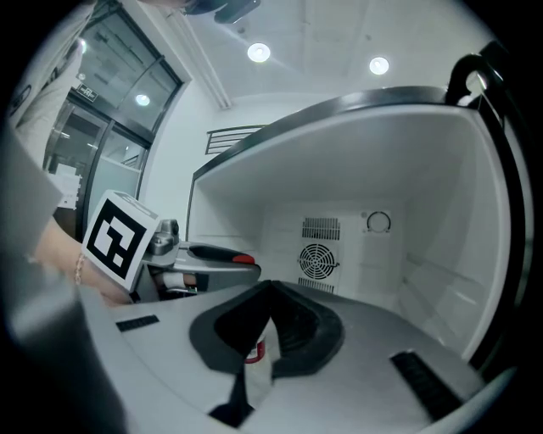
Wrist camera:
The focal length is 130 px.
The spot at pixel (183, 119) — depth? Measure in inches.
Around 82.9in.
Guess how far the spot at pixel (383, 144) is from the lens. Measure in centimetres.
7.9cm or so.
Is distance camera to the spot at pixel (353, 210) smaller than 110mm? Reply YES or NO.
NO
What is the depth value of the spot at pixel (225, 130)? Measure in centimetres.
The depth is 300.4cm.
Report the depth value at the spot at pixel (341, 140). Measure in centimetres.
8.9cm, roughly.
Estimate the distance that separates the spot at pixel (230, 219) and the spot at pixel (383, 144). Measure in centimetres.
About 30.1cm, straight-line.
